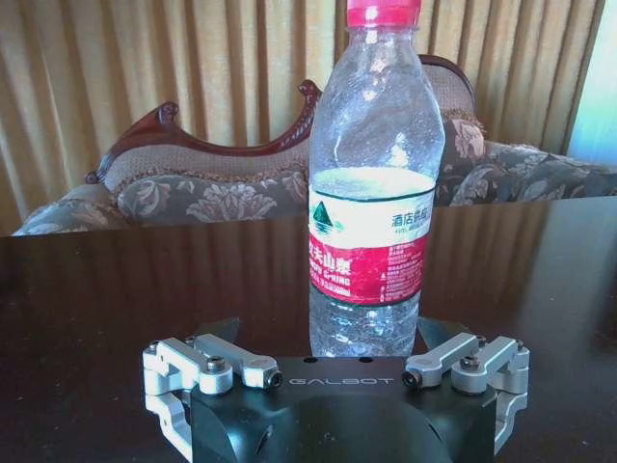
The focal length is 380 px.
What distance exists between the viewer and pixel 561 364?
0.793ft

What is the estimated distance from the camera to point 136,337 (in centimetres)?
26.5

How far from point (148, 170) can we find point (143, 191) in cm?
15.1

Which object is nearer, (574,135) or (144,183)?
(144,183)

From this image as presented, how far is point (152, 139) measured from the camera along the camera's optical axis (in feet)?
4.869

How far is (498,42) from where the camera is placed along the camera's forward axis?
7.419ft

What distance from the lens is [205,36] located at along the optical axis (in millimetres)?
1883

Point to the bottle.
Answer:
(371,184)

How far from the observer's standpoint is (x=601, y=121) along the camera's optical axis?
193.2cm

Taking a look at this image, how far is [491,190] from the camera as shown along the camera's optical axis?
1253 mm

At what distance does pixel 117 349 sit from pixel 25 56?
2.126 metres

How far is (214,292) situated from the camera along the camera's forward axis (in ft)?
1.055

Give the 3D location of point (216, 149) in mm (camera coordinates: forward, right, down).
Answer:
(1571, -388, -361)

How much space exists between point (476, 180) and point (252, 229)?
3.756ft

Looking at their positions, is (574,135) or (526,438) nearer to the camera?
(526,438)

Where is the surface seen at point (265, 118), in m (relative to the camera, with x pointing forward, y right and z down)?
(2.100, -0.247, -0.653)

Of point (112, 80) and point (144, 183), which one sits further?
point (112, 80)

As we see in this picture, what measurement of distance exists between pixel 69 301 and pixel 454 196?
141.6 cm
